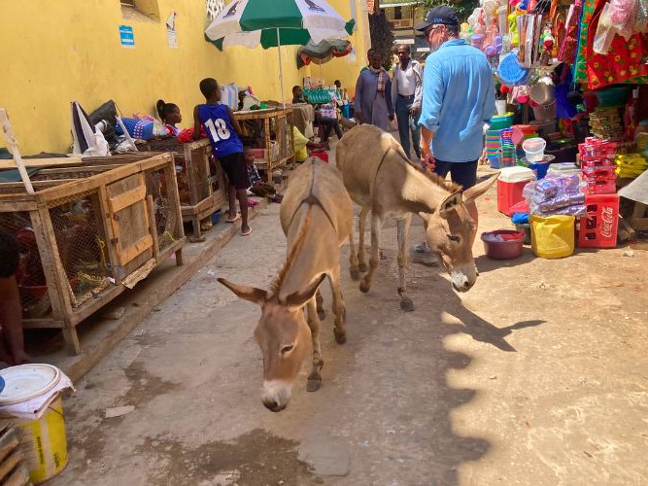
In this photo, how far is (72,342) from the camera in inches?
145

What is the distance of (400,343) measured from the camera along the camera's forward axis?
3.97m

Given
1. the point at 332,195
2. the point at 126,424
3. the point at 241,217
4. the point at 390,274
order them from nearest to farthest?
the point at 126,424 → the point at 332,195 → the point at 390,274 → the point at 241,217

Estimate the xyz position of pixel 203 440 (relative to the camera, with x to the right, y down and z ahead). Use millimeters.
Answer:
(-703, 1156, 3033)

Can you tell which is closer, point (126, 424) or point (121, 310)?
point (126, 424)

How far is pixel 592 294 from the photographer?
4476 millimetres

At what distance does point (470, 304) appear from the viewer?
4546 mm

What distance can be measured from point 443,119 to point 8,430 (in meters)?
4.35

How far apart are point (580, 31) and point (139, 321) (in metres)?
5.53

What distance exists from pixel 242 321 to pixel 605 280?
132 inches

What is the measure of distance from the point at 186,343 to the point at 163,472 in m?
1.49

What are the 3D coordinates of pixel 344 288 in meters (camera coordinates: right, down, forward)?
(0.20, 0.45, 5.11)

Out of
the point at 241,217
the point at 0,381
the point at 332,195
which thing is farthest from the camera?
the point at 241,217

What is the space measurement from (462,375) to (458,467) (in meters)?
0.91

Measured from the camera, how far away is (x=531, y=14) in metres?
7.10

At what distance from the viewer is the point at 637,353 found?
139 inches

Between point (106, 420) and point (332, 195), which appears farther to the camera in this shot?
point (332, 195)

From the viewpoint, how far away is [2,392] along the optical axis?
8.80ft

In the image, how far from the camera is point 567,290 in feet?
15.1

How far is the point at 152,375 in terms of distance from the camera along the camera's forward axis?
12.4 ft

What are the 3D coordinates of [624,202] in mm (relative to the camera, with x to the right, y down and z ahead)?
(3820, -513, 6463)

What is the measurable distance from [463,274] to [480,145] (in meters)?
1.90
